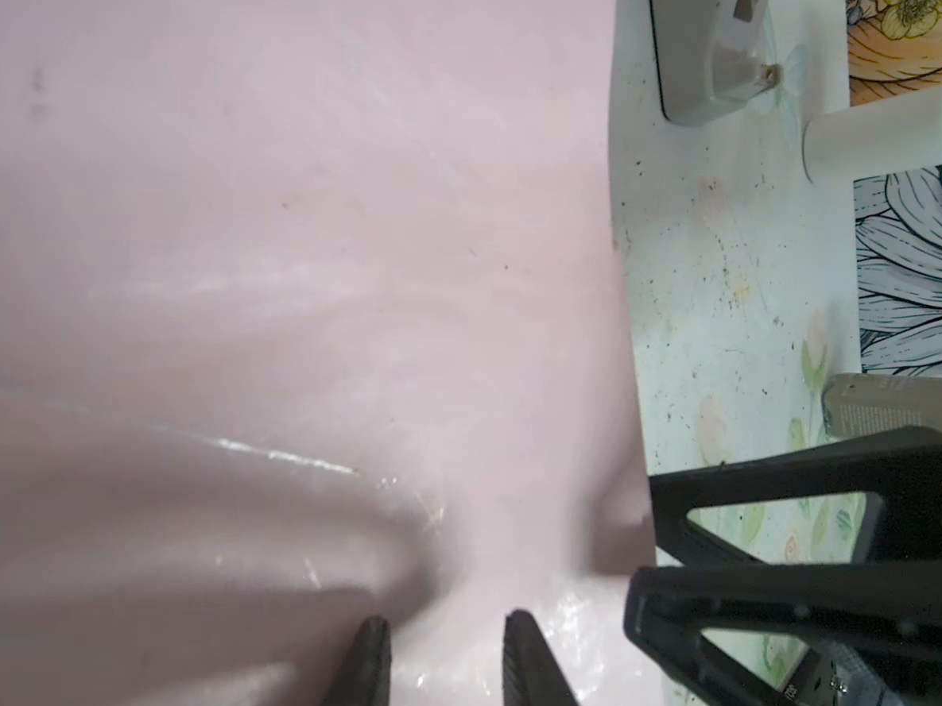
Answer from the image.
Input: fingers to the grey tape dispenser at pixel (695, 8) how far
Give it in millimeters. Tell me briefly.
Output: 298 mm away.
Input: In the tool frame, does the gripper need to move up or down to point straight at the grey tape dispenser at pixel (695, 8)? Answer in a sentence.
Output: It's up in the gripper's frame.
